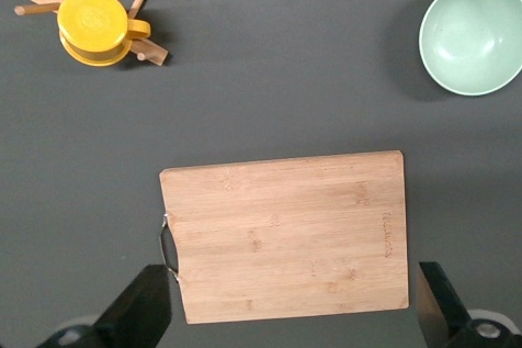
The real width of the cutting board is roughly 32 cm.
